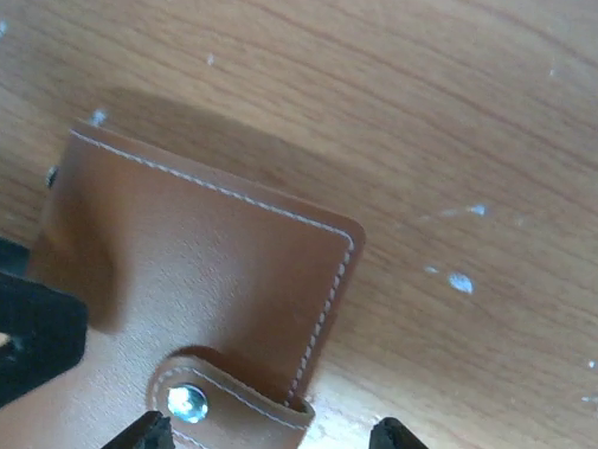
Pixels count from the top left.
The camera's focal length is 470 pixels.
Query: Does a forward move of 2 inches take the gripper's fingertips past the brown card holder located at (210, 275)?
Result: yes
Query: Is the brown card holder located at (210, 275) within 0.7 inches of the axis the gripper points along?
Result: no
Query: If the robot's other arm moved the metal stud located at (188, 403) into line with this gripper, toward which side of the image would it move it?
Result: right
Query: In the image, should the brown card holder located at (210, 275) move up or down to reach the metal stud?
Result: down
